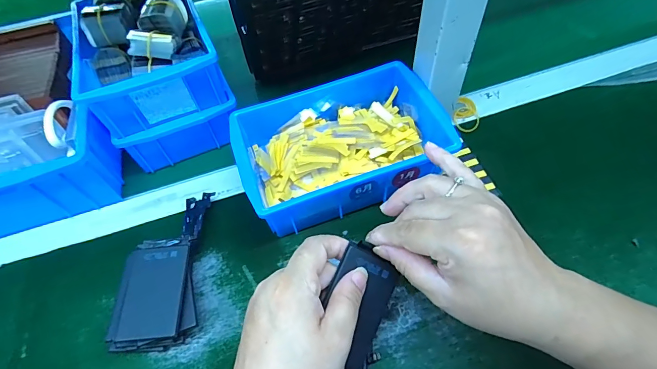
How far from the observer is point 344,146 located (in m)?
0.371

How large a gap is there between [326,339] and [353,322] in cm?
2.5

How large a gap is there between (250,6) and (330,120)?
147 millimetres

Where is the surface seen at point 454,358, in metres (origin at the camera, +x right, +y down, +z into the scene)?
(0.100, 0.138, 0.284)

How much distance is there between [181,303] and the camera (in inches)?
11.48

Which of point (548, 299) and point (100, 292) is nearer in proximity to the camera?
point (548, 299)

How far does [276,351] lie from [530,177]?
0.329 m

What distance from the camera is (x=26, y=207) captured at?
0.361 meters

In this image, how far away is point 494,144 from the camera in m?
0.402

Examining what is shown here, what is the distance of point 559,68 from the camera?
0.490 metres

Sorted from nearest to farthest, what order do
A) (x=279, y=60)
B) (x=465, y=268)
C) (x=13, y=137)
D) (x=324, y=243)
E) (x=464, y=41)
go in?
(x=465, y=268), (x=324, y=243), (x=464, y=41), (x=13, y=137), (x=279, y=60)

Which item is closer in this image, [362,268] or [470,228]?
[470,228]

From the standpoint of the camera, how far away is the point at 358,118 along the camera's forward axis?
40.1 centimetres

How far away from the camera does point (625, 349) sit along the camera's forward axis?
0.194 metres

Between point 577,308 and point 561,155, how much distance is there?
10.11 inches

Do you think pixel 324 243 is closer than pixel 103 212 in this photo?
Yes

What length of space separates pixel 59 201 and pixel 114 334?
0.174 metres

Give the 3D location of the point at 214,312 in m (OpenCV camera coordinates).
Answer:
(-0.102, 0.115, 0.320)

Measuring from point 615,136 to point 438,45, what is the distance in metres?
0.251

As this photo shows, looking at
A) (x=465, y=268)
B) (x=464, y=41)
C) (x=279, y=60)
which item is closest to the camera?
(x=465, y=268)

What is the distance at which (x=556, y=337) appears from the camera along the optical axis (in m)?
0.197

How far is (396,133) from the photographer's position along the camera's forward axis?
379 mm

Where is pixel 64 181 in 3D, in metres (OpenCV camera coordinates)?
(-0.256, -0.003, 0.348)
